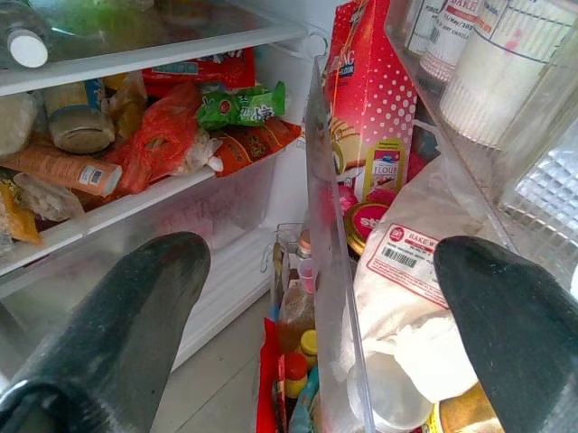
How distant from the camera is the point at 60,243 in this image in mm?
464

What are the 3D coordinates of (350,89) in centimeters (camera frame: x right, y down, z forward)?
(6.3, -12.0, 35.3)

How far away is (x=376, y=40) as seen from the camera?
33.3 centimetres

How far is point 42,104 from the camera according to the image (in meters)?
0.481

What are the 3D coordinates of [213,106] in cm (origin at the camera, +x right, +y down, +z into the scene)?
(-11.6, -16.8, 57.6)

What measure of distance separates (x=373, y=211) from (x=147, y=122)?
0.380m

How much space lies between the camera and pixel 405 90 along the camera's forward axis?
33.5 cm

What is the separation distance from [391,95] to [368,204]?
10.8cm

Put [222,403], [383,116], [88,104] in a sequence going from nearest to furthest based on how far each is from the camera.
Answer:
[383,116] → [88,104] → [222,403]

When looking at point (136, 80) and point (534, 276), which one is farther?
point (136, 80)

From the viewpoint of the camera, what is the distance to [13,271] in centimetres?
45.1

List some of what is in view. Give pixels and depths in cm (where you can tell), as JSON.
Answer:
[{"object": "red box", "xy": [370, 108], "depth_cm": 34.3}, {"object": "door shelf", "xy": [330, 271]}]

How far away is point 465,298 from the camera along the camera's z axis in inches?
3.43

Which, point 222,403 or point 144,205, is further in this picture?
point 222,403

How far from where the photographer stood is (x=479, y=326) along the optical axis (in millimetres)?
81

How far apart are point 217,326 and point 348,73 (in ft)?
2.001

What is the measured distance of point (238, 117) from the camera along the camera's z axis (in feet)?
2.036

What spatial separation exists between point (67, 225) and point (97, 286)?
0.479 meters
